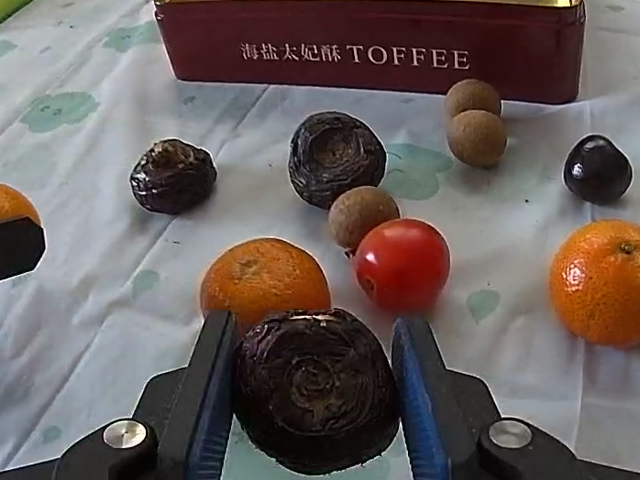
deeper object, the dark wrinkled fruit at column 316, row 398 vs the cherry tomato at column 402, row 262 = The cherry tomato.
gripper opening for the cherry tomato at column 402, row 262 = 1.2 inches.
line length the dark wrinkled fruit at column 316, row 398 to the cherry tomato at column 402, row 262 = 3.1 inches.
